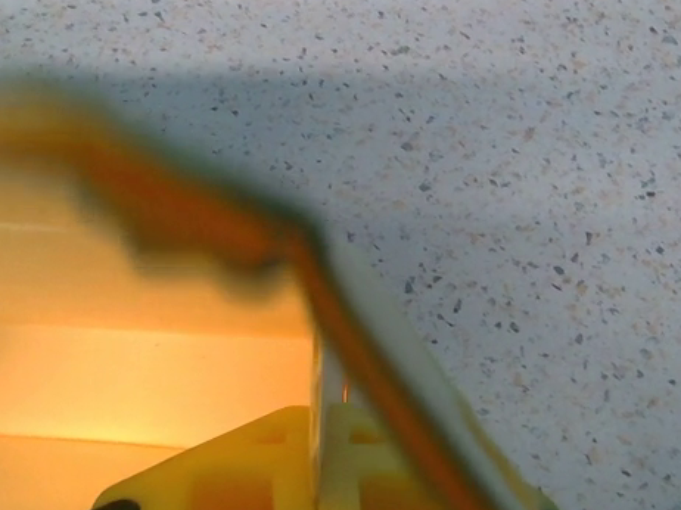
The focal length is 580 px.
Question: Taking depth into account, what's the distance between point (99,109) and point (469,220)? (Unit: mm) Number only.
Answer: 146

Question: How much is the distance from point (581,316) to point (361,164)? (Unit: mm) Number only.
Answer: 87

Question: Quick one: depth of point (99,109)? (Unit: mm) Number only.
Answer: 218

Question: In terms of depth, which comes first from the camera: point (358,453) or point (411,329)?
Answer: point (358,453)

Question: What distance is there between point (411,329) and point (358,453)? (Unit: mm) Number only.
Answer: 107

